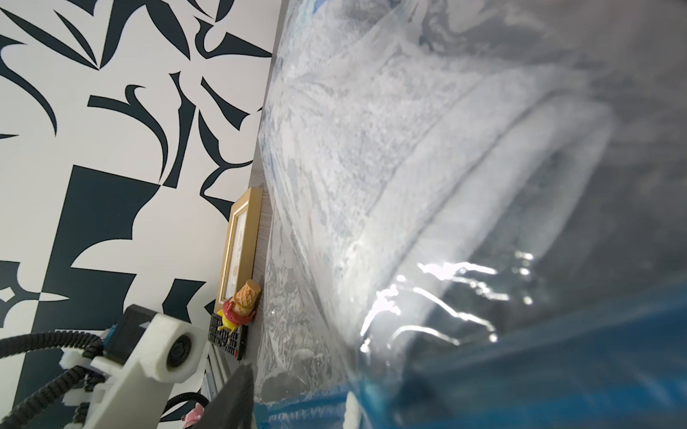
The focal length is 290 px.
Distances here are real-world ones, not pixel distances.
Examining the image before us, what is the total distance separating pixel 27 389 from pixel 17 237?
9.34 inches

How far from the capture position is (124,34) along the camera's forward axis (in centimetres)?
51.6

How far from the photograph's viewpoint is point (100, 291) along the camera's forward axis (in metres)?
0.513

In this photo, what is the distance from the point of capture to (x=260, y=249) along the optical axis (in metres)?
0.426

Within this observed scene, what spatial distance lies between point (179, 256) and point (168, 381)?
473mm

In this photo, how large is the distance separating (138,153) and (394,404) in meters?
0.619

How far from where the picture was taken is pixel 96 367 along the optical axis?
0.171 m

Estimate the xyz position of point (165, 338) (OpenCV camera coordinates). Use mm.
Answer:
(-104, 67, 165)

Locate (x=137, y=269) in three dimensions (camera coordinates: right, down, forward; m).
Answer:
(-0.397, 0.098, 0.542)

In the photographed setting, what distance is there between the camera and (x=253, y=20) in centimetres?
63.6

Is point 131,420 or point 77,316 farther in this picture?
point 77,316

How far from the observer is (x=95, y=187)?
505 millimetres

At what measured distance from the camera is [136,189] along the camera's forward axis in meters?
0.537

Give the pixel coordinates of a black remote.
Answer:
(224,337)

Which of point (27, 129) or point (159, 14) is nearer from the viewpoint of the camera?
point (27, 129)

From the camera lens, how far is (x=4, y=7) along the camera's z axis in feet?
1.418

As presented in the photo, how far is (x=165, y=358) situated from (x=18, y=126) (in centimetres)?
55.5
